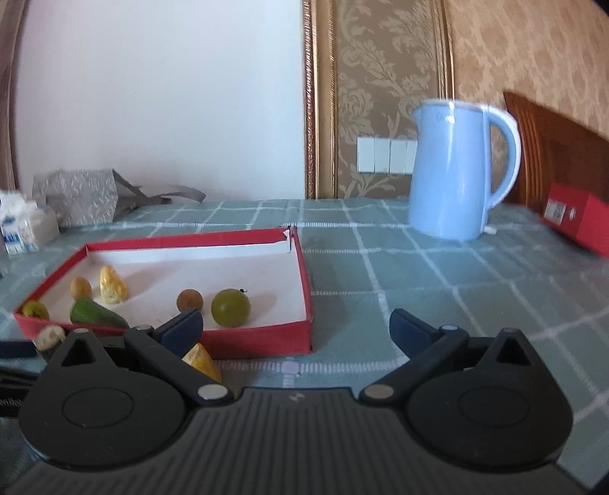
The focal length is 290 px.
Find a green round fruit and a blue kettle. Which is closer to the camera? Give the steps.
Green round fruit: at (231, 306), depth ≈ 23.6 cm
Blue kettle: at (451, 198), depth ≈ 41.6 cm
Comparison: 23.6 < 41.6
Closer to the camera: green round fruit
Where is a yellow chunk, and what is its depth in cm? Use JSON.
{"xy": [113, 288], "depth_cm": 26.2}
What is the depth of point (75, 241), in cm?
44.9
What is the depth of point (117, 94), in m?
0.700
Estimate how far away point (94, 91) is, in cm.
68.8
